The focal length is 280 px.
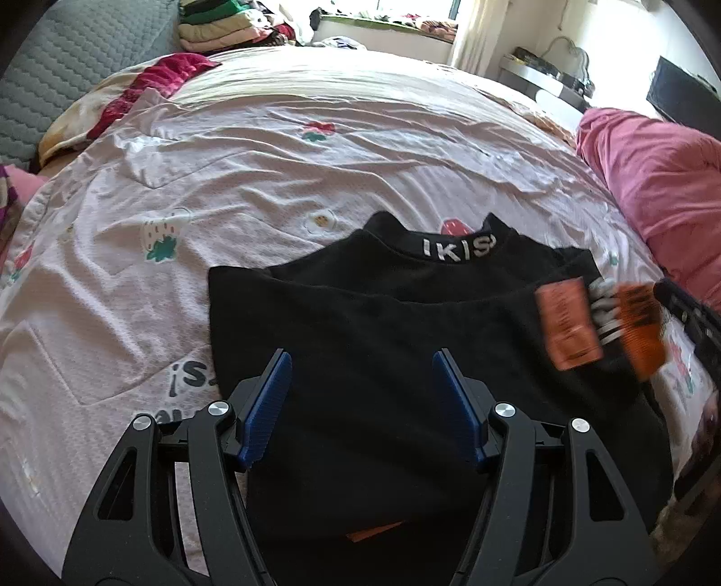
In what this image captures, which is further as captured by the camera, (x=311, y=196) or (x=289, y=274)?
(x=311, y=196)

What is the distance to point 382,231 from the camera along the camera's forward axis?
22.6 cm

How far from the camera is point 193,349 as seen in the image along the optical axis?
15.7 centimetres

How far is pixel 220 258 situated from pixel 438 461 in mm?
210

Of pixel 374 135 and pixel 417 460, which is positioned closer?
pixel 417 460

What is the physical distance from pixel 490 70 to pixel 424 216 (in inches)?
120.79

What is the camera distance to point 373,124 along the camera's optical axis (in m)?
0.400

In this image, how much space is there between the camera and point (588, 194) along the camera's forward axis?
1.433 feet

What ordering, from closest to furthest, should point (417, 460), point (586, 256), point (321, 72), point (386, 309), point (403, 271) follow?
point (417, 460), point (386, 309), point (403, 271), point (586, 256), point (321, 72)

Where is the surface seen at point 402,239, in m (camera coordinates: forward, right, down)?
(0.231, 0.036, -0.041)

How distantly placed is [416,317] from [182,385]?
0.534 feet

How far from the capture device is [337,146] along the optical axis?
339 mm

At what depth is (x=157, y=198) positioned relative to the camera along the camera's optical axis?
239 mm

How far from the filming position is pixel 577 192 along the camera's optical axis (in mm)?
416

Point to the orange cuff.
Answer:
(641, 329)

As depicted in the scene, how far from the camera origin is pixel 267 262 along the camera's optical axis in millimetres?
214

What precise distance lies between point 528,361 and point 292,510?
7.14 inches

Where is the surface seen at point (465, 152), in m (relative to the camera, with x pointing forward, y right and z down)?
(0.394, 0.173, -0.221)
